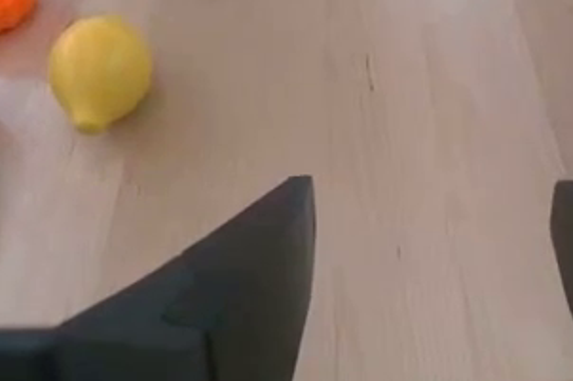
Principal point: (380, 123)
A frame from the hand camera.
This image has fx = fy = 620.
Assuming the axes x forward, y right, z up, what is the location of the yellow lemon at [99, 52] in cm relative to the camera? (26.9, -12.2, 2.9)
